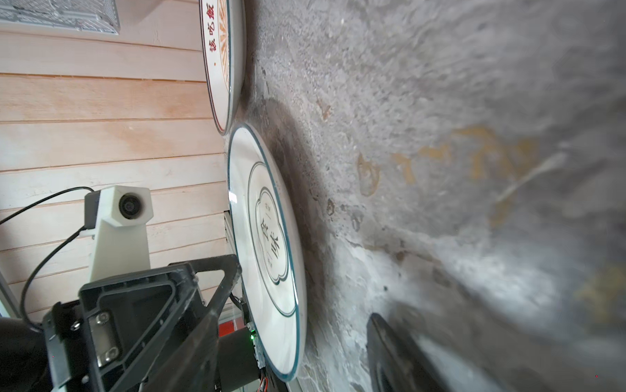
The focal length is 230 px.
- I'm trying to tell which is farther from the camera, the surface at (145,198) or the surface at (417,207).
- the surface at (145,198)
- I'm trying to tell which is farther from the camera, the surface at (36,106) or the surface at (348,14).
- the surface at (36,106)
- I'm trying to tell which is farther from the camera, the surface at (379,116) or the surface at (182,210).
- the surface at (182,210)
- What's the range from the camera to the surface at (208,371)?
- 3.2 inches
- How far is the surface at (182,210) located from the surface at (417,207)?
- 20.9 inches
